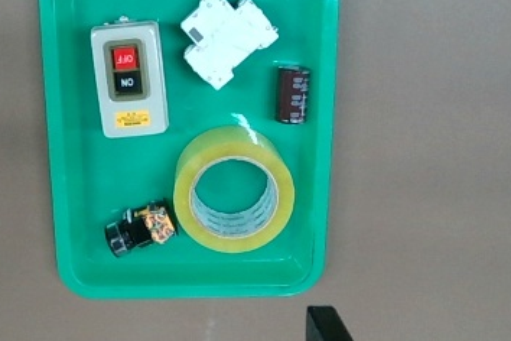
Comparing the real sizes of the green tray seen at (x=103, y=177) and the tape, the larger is the green tray.
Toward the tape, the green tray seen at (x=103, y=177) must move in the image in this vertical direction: down.
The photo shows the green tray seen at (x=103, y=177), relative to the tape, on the left.
